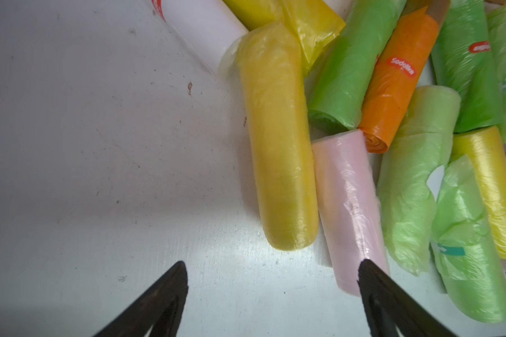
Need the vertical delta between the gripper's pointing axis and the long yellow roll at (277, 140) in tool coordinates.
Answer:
up by 0.039 meters
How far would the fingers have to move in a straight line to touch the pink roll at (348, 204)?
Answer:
0.090 meters
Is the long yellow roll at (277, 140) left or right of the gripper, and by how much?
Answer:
right by 0.005 meters
